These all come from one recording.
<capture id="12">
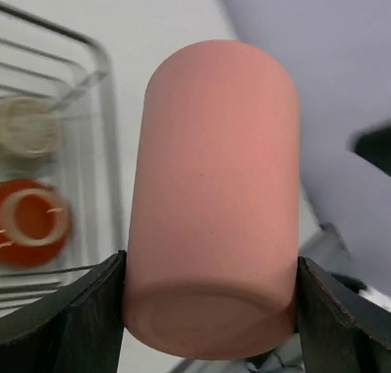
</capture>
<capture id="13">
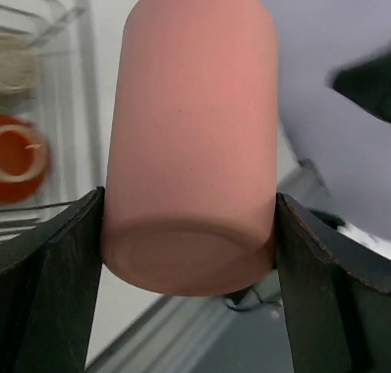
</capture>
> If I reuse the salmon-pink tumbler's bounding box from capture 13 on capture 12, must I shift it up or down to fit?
down
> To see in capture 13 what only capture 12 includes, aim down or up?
up
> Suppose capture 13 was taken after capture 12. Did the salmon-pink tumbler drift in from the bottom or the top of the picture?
the bottom
